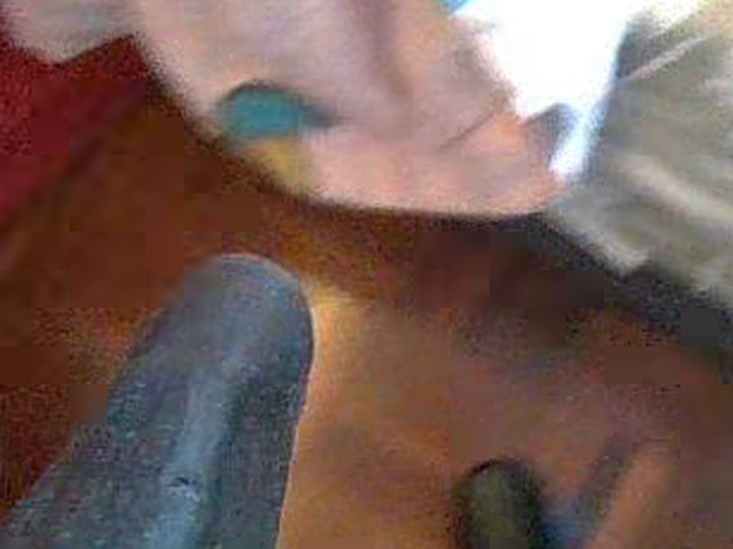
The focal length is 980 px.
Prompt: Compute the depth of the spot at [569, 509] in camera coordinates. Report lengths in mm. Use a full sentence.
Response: The distance between the lens and the spot at [569, 509] is 645 mm.

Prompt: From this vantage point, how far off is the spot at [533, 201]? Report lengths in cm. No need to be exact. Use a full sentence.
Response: The distance between the lens and the spot at [533, 201] is 32 cm.

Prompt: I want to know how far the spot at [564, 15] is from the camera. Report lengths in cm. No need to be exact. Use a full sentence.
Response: In this image, the depth of the spot at [564, 15] is roughly 25 cm.

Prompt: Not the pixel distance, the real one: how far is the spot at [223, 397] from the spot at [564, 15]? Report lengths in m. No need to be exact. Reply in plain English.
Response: Straight-line distance, the spot at [223, 397] to the spot at [564, 15]: 0.20 m.

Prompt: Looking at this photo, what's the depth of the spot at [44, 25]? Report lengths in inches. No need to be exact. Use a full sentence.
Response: From the lens, the spot at [44, 25] is about 18 in away.

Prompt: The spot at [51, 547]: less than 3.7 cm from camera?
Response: no

